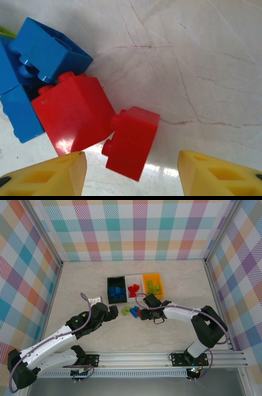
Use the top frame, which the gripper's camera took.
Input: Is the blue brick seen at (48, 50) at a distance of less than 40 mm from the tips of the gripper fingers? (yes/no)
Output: No
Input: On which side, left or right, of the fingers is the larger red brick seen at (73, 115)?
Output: left
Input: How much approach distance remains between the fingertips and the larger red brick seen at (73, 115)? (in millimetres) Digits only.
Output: 5
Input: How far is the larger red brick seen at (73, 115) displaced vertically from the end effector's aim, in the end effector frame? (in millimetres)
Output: up by 26
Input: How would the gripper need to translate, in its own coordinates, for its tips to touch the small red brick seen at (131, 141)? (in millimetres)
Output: right by 0 / up by 17 / back by 5
